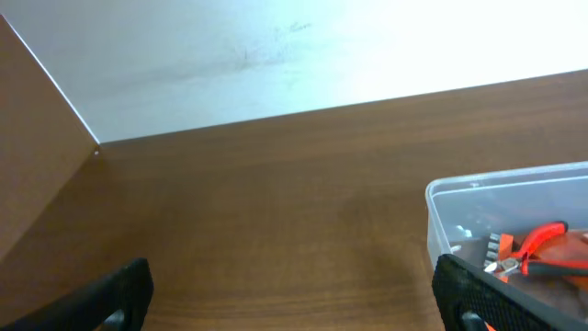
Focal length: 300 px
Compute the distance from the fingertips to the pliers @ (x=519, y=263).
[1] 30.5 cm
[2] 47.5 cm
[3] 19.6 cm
[1]
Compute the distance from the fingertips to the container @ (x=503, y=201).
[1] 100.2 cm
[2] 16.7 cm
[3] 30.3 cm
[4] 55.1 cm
[3]
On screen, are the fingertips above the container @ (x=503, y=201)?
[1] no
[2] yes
[1]
